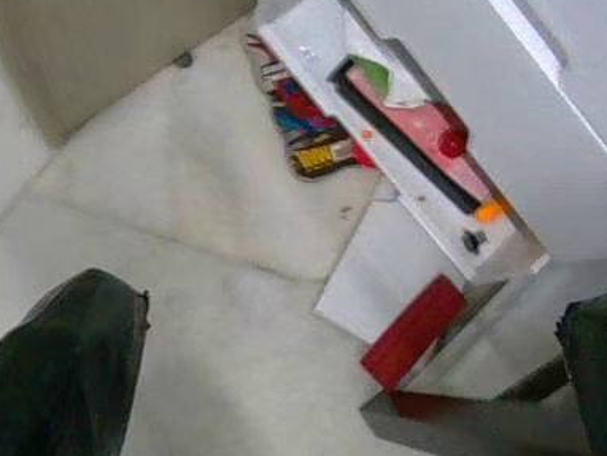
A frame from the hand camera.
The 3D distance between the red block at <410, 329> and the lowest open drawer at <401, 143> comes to 19.8 centimeters.
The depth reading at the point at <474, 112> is 53.0 centimeters.
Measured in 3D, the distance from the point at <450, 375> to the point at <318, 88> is 33.2 centimeters.
